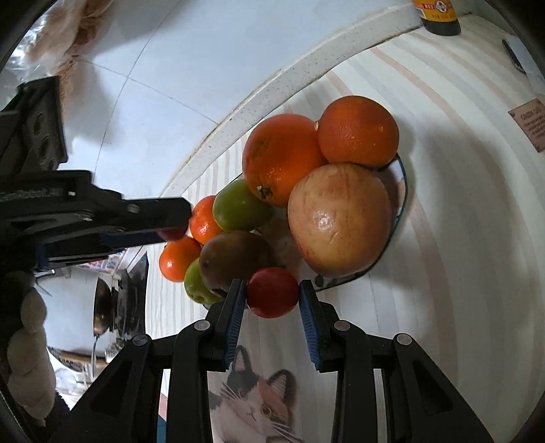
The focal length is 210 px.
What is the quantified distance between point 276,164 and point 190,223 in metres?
0.152

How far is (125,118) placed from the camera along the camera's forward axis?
26.2cm

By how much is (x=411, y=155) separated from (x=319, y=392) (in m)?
0.215

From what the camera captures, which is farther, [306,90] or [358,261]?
[306,90]

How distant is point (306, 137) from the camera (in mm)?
136

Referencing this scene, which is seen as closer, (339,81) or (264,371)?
(264,371)

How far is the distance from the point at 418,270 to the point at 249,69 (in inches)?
12.69

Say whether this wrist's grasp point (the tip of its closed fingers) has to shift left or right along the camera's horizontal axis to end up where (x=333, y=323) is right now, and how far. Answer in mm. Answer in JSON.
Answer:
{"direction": "right", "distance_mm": 24}

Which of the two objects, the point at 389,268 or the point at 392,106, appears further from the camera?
the point at 392,106

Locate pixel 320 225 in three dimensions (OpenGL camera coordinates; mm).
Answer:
(24, 3, -100)

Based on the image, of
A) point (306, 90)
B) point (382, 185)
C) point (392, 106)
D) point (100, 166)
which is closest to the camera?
point (382, 185)

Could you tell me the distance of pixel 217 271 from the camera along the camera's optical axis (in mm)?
162

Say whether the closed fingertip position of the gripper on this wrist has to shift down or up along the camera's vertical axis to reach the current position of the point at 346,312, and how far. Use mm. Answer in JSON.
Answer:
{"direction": "down", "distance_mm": 27}

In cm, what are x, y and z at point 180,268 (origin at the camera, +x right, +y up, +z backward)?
(-10.5, -4.2, -22.8)

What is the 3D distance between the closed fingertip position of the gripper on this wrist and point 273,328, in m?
0.086

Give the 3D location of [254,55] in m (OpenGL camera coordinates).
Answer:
(-0.023, 0.251, -0.220)

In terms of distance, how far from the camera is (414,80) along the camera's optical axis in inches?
5.59

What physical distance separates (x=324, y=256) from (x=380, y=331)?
82mm

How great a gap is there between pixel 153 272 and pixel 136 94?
434mm

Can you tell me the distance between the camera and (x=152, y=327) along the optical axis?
0.427 m

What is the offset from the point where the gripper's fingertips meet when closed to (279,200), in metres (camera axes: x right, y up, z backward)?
(0.005, 0.059, -0.025)

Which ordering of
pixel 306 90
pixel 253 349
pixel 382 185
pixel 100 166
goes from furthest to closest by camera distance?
pixel 100 166
pixel 306 90
pixel 253 349
pixel 382 185

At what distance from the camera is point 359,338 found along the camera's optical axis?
0.213ft

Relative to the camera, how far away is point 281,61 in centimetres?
23.3

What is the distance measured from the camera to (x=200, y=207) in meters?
0.240

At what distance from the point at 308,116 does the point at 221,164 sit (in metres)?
0.187

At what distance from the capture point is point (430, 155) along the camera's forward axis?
0.127 metres
